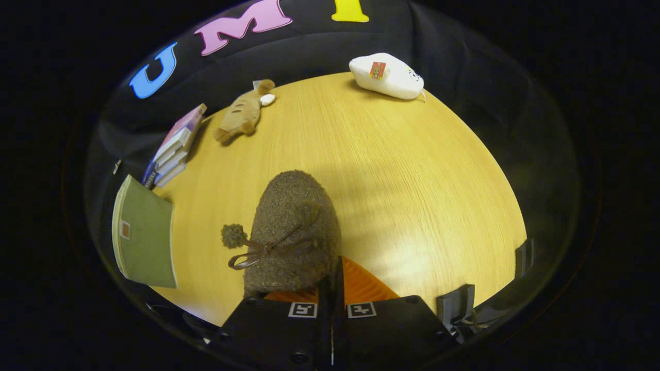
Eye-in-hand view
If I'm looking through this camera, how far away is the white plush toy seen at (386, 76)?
24.1 centimeters
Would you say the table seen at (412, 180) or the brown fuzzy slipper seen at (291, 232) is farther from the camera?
the table
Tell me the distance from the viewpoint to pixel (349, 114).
31.9 centimeters
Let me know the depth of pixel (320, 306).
6.8 centimeters
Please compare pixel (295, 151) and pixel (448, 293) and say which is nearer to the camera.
pixel (448, 293)
